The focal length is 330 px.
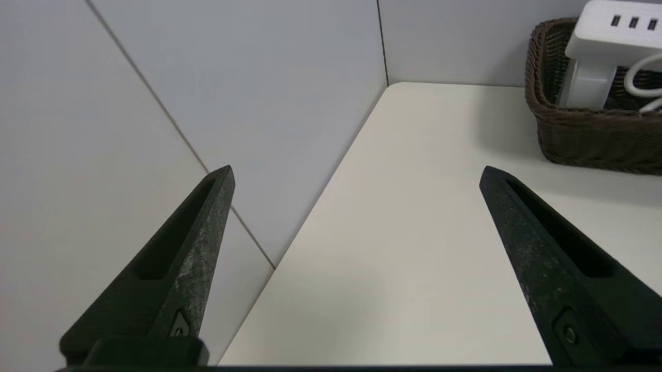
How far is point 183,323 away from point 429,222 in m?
0.344

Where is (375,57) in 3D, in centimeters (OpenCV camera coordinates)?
(7.9, -20.8, 55.0)

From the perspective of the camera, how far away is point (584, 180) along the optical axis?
1.218ft

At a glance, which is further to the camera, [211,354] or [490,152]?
[490,152]

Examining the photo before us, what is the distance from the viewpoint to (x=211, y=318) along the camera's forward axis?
0.333 m

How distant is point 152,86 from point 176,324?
0.706 feet

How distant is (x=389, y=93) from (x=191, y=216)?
0.528 metres

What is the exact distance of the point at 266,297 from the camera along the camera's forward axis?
1.232ft

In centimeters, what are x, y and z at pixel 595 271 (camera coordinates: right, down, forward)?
(6.2, 2.0, 7.6)

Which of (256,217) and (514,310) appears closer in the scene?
(514,310)

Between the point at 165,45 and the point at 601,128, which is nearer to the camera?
the point at 165,45

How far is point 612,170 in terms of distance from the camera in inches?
14.57

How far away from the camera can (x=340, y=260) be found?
0.383 meters

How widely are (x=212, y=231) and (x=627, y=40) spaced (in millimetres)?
407

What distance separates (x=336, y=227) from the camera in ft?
1.362

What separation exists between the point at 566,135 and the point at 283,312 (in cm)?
35.1

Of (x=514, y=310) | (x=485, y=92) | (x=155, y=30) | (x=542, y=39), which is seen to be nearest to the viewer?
(x=155, y=30)

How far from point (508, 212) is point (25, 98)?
240mm

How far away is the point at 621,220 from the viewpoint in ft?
1.085

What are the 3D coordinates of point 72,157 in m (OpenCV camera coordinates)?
(-0.158, -0.016, 0.204)

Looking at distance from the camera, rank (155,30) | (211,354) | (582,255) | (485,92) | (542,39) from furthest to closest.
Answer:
(485,92) > (542,39) > (211,354) > (155,30) > (582,255)

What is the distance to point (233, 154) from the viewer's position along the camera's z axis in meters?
0.317

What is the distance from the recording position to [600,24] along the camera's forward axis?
324mm
